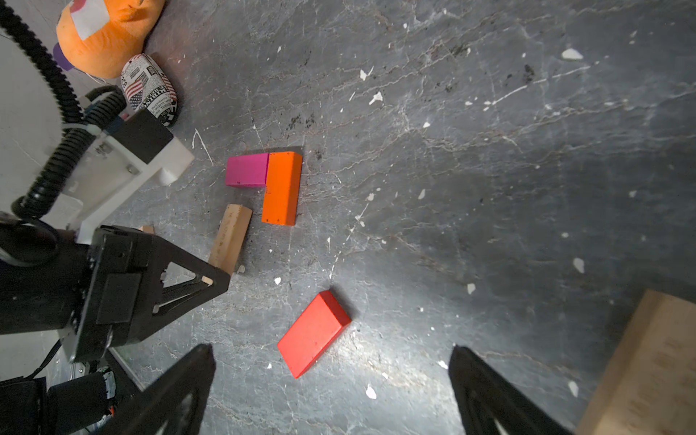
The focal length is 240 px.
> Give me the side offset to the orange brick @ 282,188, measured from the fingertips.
4.8 cm to the left
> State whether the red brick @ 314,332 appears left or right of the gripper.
left
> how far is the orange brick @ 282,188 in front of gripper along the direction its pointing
about 13.9 cm
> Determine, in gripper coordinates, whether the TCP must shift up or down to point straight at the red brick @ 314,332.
down
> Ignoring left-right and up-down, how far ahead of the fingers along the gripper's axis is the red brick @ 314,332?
about 6.5 cm
